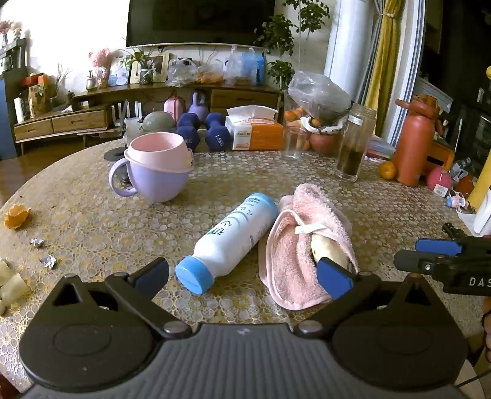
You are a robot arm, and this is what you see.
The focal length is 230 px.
Operator: If they were exactly equal in size, which would fill more of the frame: the pink cup or the tissue pack?
Robot: The pink cup
Operator: A robot reported the tissue pack as the less distant object compared with the pink cup. Was that report accurate?
Robot: No
Operator: Turn the picture a quarter turn counterclockwise: would the tissue pack be below or above the pink cup?
Robot: Above
Operator: Suppose the arm on whichever side of the frame is closer handles the pink cup. Is that the left-side arm?
Robot: Yes
Operator: If the picture loses rows of pixels from its bottom, does the blue cap at (195, 275) outlast the tissue pack?
Robot: No
